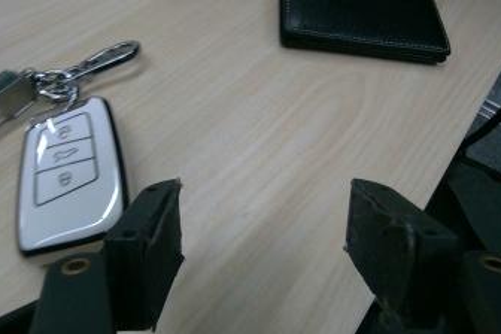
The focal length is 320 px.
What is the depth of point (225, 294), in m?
0.119
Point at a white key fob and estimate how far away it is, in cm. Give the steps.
Pixel: (72, 193)
Endpoints: (19, 182), (119, 166)
Apparent size = √((119 - 19)² + (182 - 166)²) = 101 px
Physical size ≈ 3.8 cm
Distance = focal length · physical size / apparent size = 320 · 3.8 / 101 = 12.0 cm
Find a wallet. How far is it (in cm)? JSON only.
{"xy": [388, 29], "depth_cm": 19.0}
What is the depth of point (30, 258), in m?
0.113
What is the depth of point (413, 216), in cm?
7.4
